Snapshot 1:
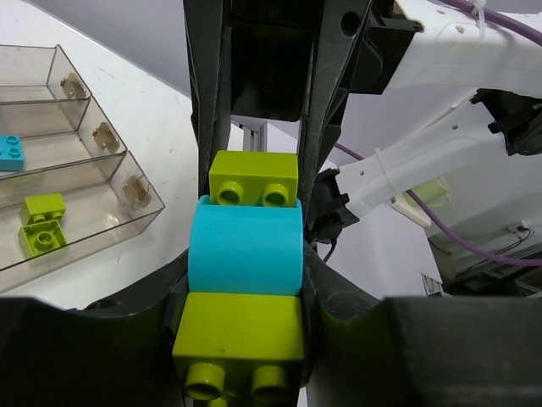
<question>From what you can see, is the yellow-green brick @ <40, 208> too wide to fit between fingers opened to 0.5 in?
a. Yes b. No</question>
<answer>a</answer>
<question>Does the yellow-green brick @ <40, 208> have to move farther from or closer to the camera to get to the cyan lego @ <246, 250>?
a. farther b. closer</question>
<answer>b</answer>
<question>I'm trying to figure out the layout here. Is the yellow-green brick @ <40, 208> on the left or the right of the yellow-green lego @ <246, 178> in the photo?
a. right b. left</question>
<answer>b</answer>
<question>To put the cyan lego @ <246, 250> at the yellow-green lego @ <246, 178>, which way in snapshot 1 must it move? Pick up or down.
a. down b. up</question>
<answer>b</answer>
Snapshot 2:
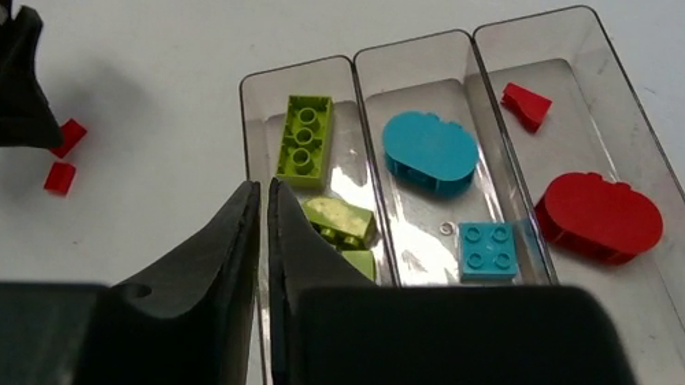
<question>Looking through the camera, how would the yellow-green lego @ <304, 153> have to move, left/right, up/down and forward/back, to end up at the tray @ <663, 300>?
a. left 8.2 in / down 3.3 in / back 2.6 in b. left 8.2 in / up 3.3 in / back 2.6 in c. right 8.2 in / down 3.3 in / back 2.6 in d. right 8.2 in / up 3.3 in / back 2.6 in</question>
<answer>c</answer>
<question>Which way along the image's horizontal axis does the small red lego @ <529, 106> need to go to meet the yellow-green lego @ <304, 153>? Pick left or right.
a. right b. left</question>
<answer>b</answer>
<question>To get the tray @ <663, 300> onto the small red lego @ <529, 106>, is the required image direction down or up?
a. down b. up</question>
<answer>b</answer>
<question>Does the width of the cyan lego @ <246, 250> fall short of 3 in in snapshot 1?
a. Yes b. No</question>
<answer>a</answer>
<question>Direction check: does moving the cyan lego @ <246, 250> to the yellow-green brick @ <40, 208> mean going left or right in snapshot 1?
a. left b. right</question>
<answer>a</answer>
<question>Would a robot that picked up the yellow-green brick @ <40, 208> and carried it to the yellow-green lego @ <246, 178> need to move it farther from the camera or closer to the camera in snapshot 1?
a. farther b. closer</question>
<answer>b</answer>
